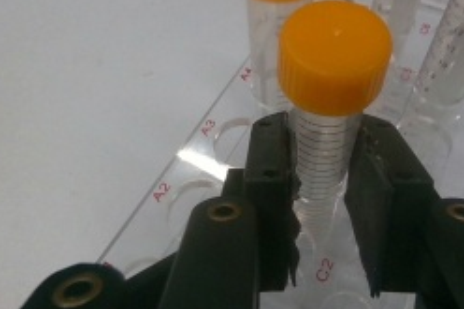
Q: How far does the camera sit from the smooth orange screw cap at 333,49?
[A] 3 centimeters [B] 4 centimeters [C] 6 centimeters
A: C
